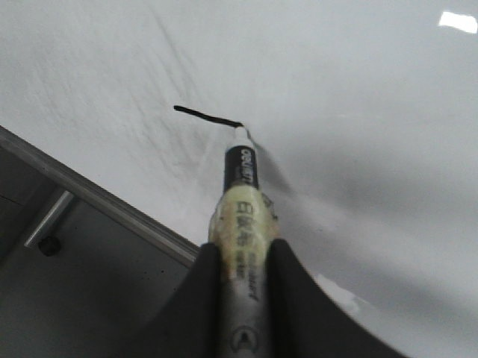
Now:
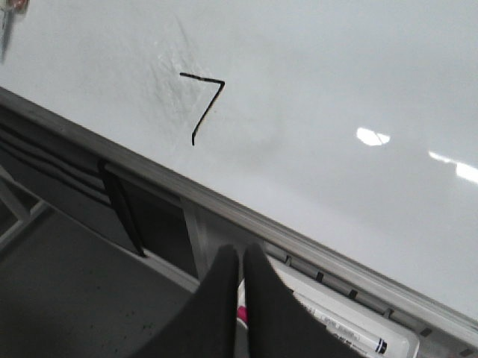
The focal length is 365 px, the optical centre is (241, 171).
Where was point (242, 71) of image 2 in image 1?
[275, 112]
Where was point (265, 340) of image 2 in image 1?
on the gripper
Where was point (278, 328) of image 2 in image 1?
on the gripper
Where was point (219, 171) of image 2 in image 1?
hidden
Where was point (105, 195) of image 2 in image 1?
hidden
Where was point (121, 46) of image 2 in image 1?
[83, 59]
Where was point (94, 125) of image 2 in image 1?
[79, 167]
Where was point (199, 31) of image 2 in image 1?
[193, 37]
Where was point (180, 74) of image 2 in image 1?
[174, 107]
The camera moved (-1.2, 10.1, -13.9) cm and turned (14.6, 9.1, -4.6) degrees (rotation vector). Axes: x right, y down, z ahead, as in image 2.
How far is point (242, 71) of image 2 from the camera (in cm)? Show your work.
Same point in image 1: (275, 112)
Lens distortion: small
With the camera's turn undone = (275, 112) rotated by (-14.6, -9.1, 4.6) degrees = (217, 206)
Disparity in y = 206 - 71 = 135 px
Pixels from centre = 206 - 171 = 35 px
Depth = (focal length * move down - pixels from centre * move ahead) / disparity = (365 * 10.1 - 35 * (-13.9)) / 135 = (3686.5 - (-486.5)) / 135 = 4173 / 135 = 30.9 cm
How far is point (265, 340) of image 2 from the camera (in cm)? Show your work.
Same point in image 1: it moves with the camera, so can't triangulate
Estimated depth ≈ 6.5 cm
